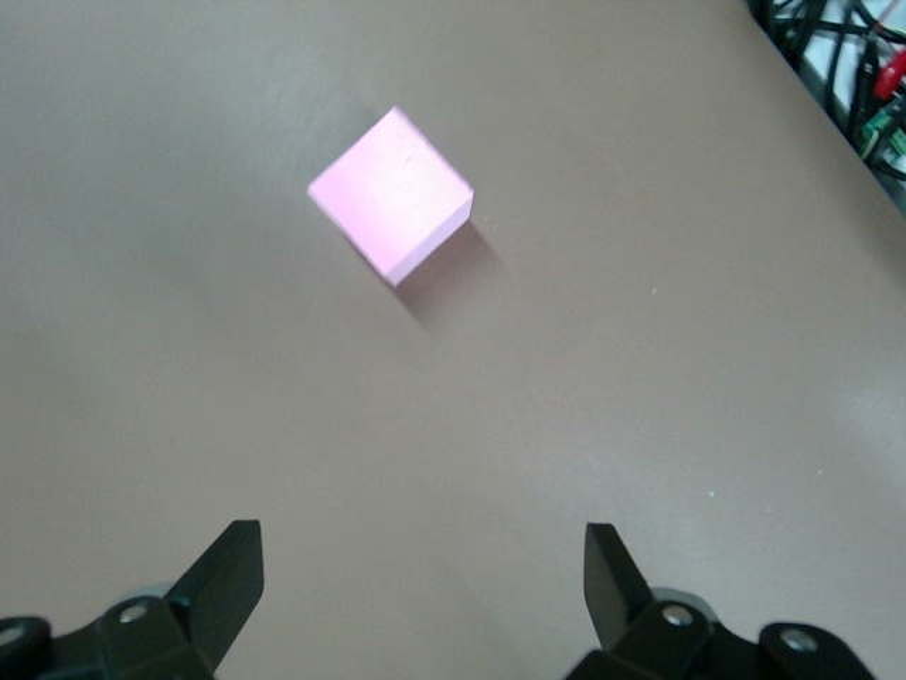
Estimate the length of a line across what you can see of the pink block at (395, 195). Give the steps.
Physical span ~ 6.1 cm
Opposite edges: (350, 237), (439, 156)
Span in the image = sqrt((439 - 350)**2 + (237 - 156)**2) = 120 px
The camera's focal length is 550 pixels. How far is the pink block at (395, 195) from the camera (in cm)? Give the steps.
Depth = focal length * physical span / span in the image = 550 * 6.1 / 120 = 28.0 cm
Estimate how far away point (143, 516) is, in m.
0.338
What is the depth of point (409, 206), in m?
0.279
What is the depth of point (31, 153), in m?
0.336
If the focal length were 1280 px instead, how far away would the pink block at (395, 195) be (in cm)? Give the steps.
Depth = focal length * physical span / span in the image = 1280 * 6.1 / 120 = 65.1 cm
